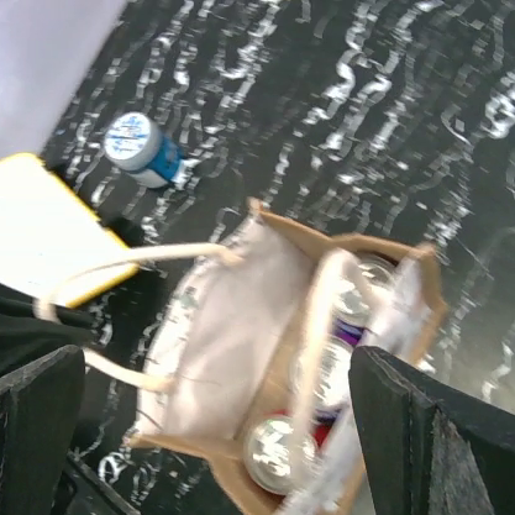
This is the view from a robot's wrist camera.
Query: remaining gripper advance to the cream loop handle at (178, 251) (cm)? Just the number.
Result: 17
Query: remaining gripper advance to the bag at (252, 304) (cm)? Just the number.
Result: 19
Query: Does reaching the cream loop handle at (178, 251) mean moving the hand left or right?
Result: left
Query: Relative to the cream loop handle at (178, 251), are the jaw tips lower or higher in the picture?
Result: lower
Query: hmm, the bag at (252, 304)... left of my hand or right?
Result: right
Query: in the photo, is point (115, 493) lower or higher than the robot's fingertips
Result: lower
